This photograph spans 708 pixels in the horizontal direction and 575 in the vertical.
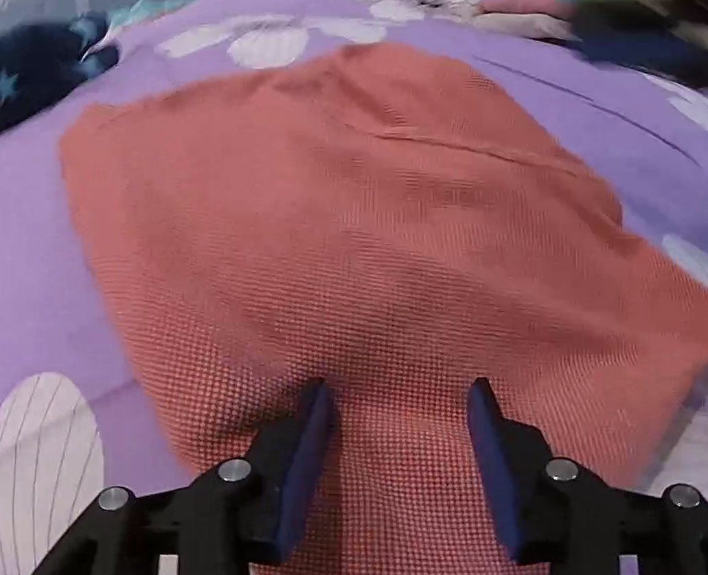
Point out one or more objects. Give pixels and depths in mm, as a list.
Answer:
- salmon-red knit garment (352, 251): 131 mm

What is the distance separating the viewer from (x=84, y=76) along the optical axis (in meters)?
0.279

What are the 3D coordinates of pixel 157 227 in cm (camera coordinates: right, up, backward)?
(-6.8, 2.0, -13.3)

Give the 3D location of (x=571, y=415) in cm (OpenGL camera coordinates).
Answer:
(6.3, -3.8, -10.9)

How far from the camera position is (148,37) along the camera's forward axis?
1.318ft

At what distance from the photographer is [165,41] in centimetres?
30.4

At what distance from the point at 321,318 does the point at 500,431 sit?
0.187ft

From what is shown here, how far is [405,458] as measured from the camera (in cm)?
10.2

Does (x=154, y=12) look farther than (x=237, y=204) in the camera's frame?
Yes

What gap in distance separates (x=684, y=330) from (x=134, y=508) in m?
0.186

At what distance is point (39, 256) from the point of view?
5.98 inches

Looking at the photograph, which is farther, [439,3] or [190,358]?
[439,3]

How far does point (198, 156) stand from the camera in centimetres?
16.0

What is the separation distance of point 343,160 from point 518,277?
0.259 feet

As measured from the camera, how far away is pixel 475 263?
0.133 metres

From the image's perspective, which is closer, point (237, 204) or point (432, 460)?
point (432, 460)

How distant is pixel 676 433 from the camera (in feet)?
0.375

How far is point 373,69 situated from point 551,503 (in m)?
0.206
